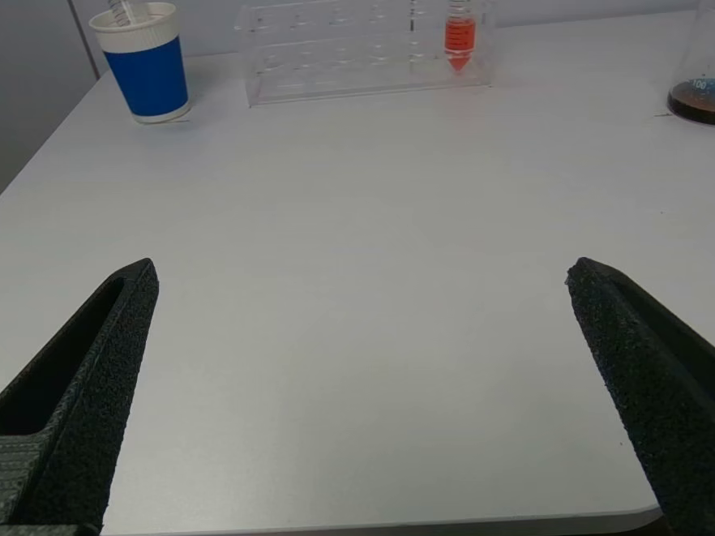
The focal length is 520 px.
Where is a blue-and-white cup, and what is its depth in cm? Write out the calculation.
Pixel: (139, 45)
Endpoints: (113, 72), (182, 55)
Size in the image = √((182 − 113)² + (72 − 55)²) = 71 px
Real size ≈ 6.6 cm
Distance from the camera = focal length × real size / size in the image = 520 × 6.6 / 71 = 48.3 cm
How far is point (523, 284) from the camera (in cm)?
29.9
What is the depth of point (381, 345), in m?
0.274
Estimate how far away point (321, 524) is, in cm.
20.7
